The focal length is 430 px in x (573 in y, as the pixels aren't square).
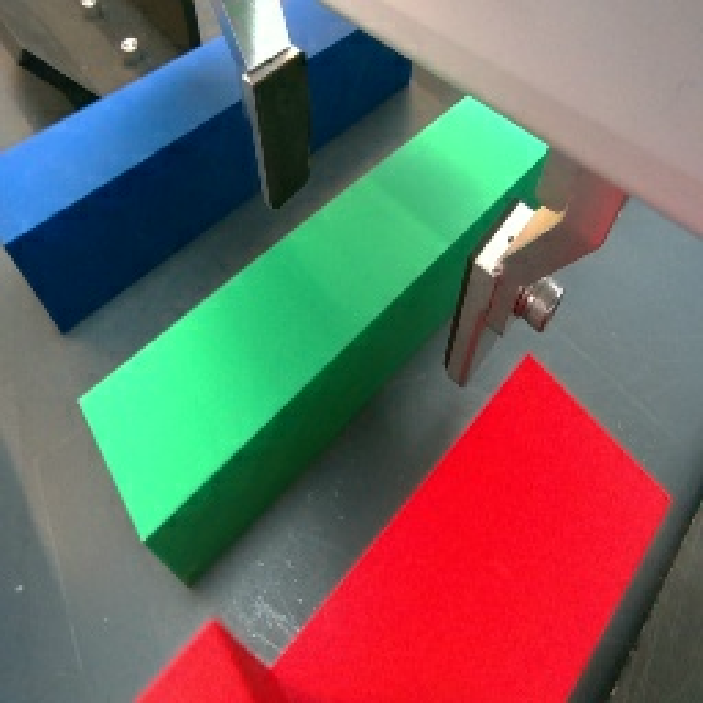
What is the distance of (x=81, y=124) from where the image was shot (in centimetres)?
16.1

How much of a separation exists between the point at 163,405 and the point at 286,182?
80 millimetres

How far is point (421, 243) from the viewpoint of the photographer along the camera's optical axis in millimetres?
136

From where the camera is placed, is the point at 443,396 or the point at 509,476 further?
the point at 443,396

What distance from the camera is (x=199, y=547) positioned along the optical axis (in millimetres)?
117

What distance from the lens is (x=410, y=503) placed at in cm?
6.8

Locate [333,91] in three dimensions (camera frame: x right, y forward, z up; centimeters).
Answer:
(-0.5, 20.2, 9.2)

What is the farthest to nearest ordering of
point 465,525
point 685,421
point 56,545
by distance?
point 685,421 > point 56,545 > point 465,525

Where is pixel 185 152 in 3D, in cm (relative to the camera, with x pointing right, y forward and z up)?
(-6.0, 16.3, 5.7)

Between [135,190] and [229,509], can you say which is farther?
[135,190]

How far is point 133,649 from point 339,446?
74 mm

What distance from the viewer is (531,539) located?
0.066 metres

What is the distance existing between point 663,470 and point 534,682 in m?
0.118

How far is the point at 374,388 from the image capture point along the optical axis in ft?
0.500

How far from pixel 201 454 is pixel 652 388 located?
0.158 meters

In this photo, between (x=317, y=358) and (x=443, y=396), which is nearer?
(x=317, y=358)

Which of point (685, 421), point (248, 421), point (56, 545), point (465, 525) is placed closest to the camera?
point (465, 525)

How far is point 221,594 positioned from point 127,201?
4.28 inches

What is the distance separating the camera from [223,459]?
10.5 centimetres

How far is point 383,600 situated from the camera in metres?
0.062

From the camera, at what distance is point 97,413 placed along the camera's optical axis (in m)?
0.110

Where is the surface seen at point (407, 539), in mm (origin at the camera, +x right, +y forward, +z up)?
(10, 66, -22)
